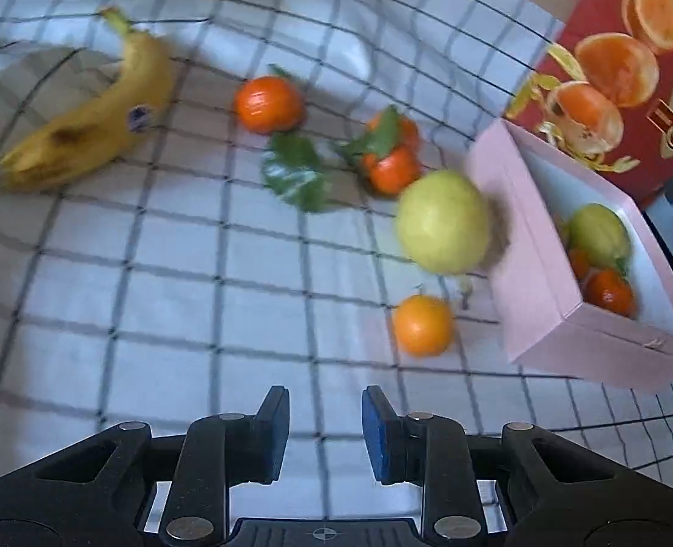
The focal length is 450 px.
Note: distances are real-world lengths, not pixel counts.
Input: Kindly provide the distance between point 518,286 and point 42,67. Reply in plain English.
Output: Straight line: 13.1 in.
Input: Compare the depth of point 577,378 and point 349,410; which is closer to the camera? Reply in plain English.
Output: Going with point 349,410.
Input: How far back from the lens is point 518,286? Reply in plain English.
Output: Roughly 11.0 in.
Input: Which is nearer to the camera, would you say: point 84,485 or point 42,67? Reply in plain English.
Output: Looks like point 84,485.
Input: i need the depth for point 548,473
Reply in plain English.
Output: Somewhere near 2.8 in.
Input: What's the z-distance of point 474,544 from the camera? Reply in plain English.
Output: 2.2 in or so.
